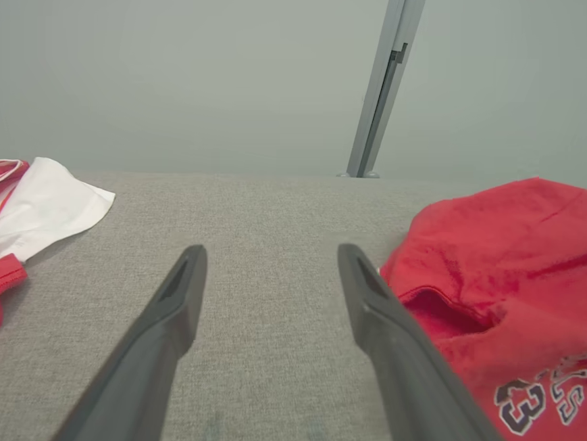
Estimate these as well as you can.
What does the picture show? A gripper is over a grey fabric-like surface with red cloth on the right, red and white cloth on the left, and a pale wall with a metal post behind.
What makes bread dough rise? Yeast.
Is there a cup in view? No, there isn't.
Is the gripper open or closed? The gripper is open.
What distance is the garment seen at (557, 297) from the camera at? Approx. 18.9 cm
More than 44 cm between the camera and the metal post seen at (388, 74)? Yes
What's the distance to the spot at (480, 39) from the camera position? Approx. 65.1 cm
